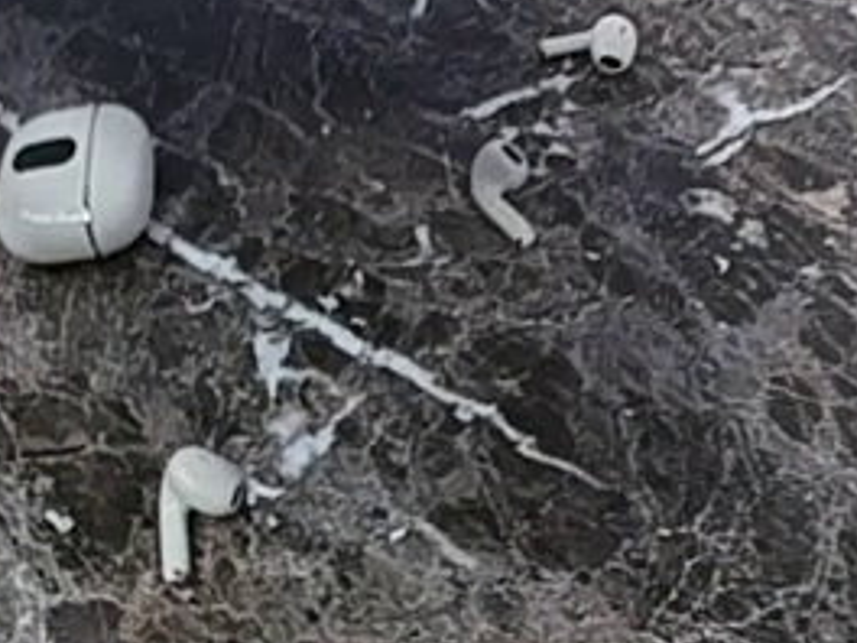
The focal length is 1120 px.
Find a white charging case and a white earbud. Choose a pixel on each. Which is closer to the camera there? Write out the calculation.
White charging case: at (73, 202), depth ~ 29.2 cm
White earbud: at (202, 482), depth ~ 24.8 cm
Depths: 24.8 < 29.2
Answer: white earbud
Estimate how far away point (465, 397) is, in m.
0.27
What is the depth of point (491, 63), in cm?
34.1
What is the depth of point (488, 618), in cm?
23.0
